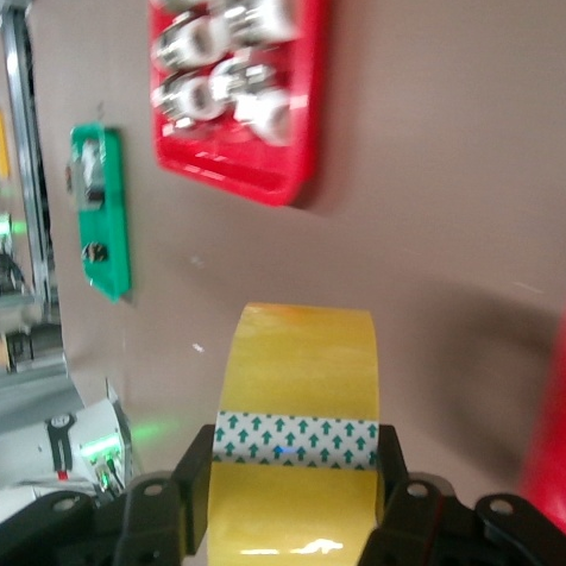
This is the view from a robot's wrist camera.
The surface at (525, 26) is 0.0 cm above the table.
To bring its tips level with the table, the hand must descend 16.3 cm.
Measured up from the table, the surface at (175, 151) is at 1.6 cm.
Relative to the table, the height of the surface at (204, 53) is 2.5 cm.
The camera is 24.8 cm above the table.
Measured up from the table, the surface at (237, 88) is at 4.4 cm.
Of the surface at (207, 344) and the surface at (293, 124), the surface at (293, 124) is higher.
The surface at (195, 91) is 3.5 cm above the table.
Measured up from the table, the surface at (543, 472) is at 3.1 cm.
